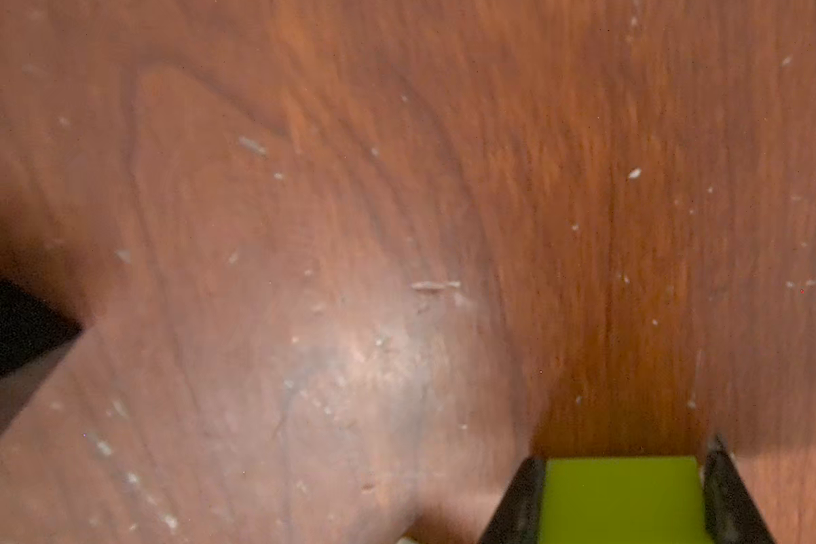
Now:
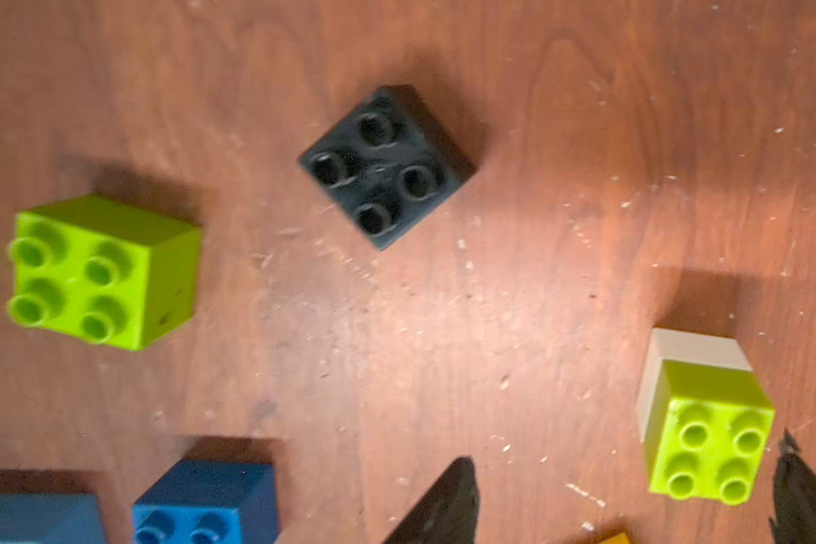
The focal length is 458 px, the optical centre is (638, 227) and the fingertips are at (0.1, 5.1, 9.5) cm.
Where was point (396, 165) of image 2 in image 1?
out of view
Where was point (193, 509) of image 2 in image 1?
out of view
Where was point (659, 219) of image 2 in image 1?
[449, 352]
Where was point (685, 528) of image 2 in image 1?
out of view
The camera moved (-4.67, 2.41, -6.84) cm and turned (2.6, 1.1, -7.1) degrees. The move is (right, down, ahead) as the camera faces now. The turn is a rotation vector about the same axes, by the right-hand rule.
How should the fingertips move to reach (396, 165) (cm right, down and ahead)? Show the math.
Same point in image 1: out of view, so can't triangulate
Depth by eye ≈ 12.5 cm
Right of the camera = (x − centre x) × depth / focal length = (396 − 638) × 12.5 / 458 = -6.6 cm
Down from the camera = (y − centre y) × depth / focal length = (165 − 227) × 12.5 / 458 = -1.7 cm
Offset = (right, down, depth) − fingertips = (-6.6, -1.7, 12.5) − (0.1, 5.1, 9.5) = (-6.7, -6.8, 3.0) cm
Is that point where the fingertips would close? no
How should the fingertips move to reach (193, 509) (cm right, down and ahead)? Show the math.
Same point in image 1: out of view, so can't triangulate
Depth by eye ≈ 14.8 cm
Right of the camera ≈ -14.5 cm
Down from the camera ≈ 8.5 cm
Offset = (right, down, depth) − fingertips = (-14.5, 8.5, 14.8) − (0.1, 5.1, 9.5) = (-14.6, 3.4, 5.3) cm
Is that point where the fingertips would close? no
